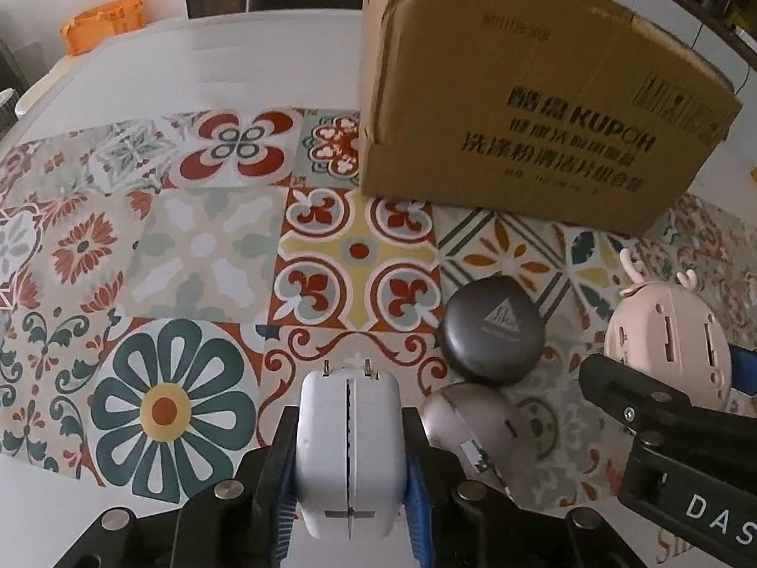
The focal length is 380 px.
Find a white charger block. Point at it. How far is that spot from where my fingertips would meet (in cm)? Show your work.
Where the fingertips would meet: pixel (348, 422), depth ≈ 13.1 cm
White charger block: pixel (352, 451), depth ≈ 9.0 cm
Forward = object depth − fingertip depth = 9.0 − 13.1 = -4.1 cm
Right of the fingertips ≈ 0.1 cm
Down from the fingertips ≈ -0.3 cm
Distance = √(forward² + right² + down²) = √((-4.1)² + 0.1² + (-0.3)²) = 4.1 cm
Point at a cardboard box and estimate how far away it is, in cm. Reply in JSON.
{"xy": [511, 87], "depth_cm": 14.5}
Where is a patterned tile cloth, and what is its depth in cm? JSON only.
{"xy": [140, 288], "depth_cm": 19.3}
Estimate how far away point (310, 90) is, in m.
0.29
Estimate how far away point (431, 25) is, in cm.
12.2
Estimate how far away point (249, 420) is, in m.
0.17
